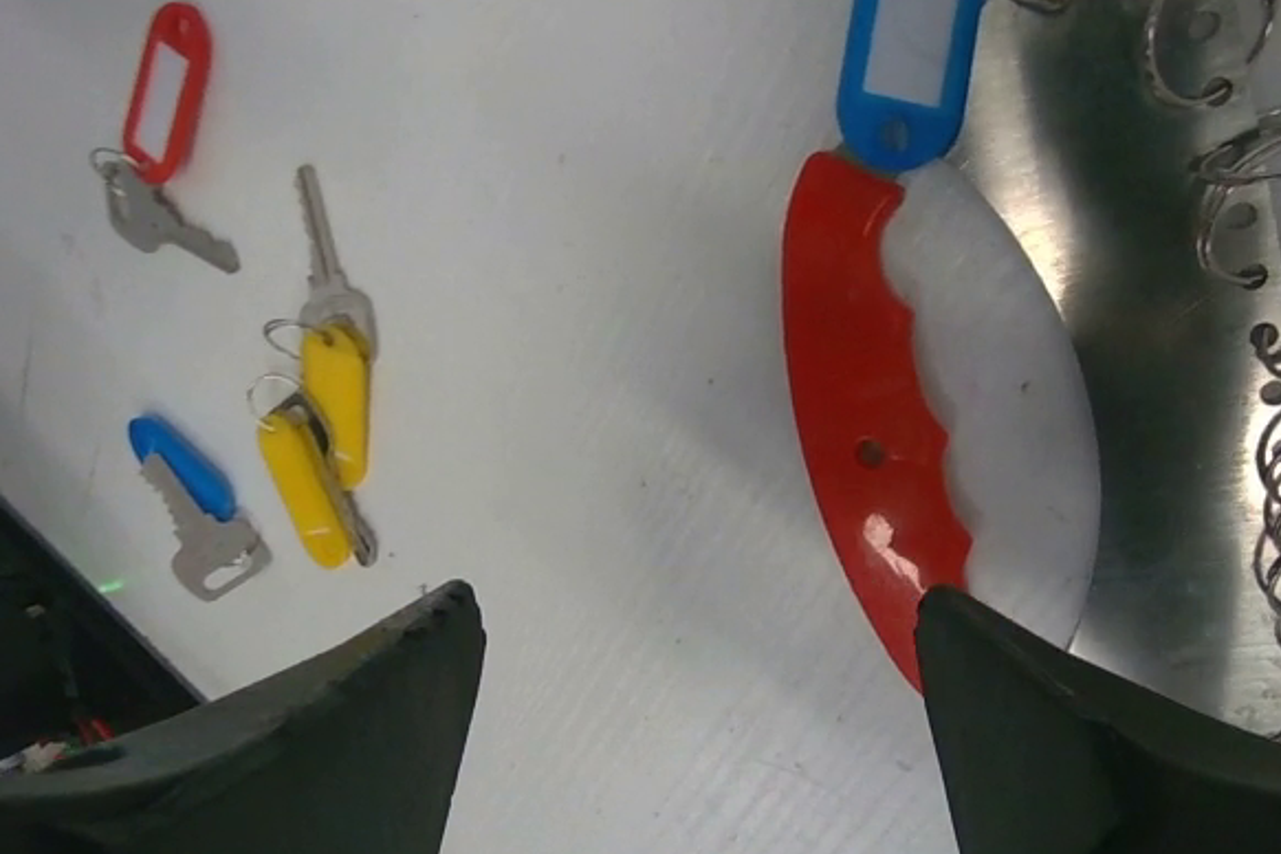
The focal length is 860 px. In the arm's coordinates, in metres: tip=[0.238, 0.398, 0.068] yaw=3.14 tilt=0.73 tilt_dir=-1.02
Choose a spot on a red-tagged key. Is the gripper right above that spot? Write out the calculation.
Red-tagged key: at (168, 93)
Spot straight below the gripper: (793, 528)
Error right in the picture ≈ -0.186 m
Error up in the picture ≈ 0.103 m
Picture right, in the arm's axes = (cos(yaw), sin(yaw)) = (cos(3.14), sin(3.14)) = (-1.000, 0.002)
Picture up, in the arm's axes = (-sin(yaw), cos(yaw)) = (-0.002, -1.000)
Move = error right × picture right + error up × picture up = -0.186 × (-1.000, 0.002) + 0.103 × (-0.002, -1.000) = (0.186, -0.103) m
Goal = tip + move = (0.238, 0.398) + (0.186, -0.103) = (0.424, 0.295) m
Length of the move = √(0.186² + (-0.103)²) = 0.213 m
Lined up (within 0.02 m)? 0.213 ≥ 0.02, so no
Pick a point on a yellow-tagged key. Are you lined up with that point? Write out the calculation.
Yellow-tagged key: at (335, 351)
Spot straight below the gripper: (793, 528)
Error right in the picture ≈ -0.129 m
Error up in the picture ≈ 0.034 m
Picture right, in the arm's axes = (cos(yaw), sin(yaw)) = (cos(3.14), sin(3.14)) = (-1.000, 0.002)
Picture up, in the arm's axes = (-sin(yaw), cos(yaw)) = (-0.002, -1.000)
Move = error right × picture right + error up × picture up = -0.129 × (-1.000, 0.002) + 0.034 × (-0.002, -1.000) = (0.129, -0.034) m
Goal = tip + move = (0.238, 0.398) + (0.129, -0.034) = (0.367, 0.364) m
Length of the move = √(0.129² + (-0.034)²) = 0.133 m
Lined up (within 0.02 m)? 0.133 ≥ 0.02, so no
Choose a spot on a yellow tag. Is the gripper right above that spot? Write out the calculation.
Yellow tag: at (291, 452)
Spot straight below the gripper: (793, 528)
Error right in the picture ≈ -0.151 m
Error up in the picture ≈ 0.004 m
Picture right, in the arm's axes = (cos(yaw), sin(yaw)) = (cos(3.14), sin(3.14)) = (-1.000, 0.002)
Picture up, in the arm's axes = (-sin(yaw), cos(yaw)) = (-0.002, -1.000)
Move = error right × picture right + error up × picture up = -0.151 × (-1.000, 0.002) + 0.004 × (-0.002, -1.000) = (0.151, -0.004) m
Goal = tip + move = (0.238, 0.398) + (0.151, -0.004) = (0.389, 0.394) m
Length of the move = √(0.151² + (-0.004)²) = 0.151 m
Lined up (within 0.02 m)? 0.151 ≥ 0.02, so no
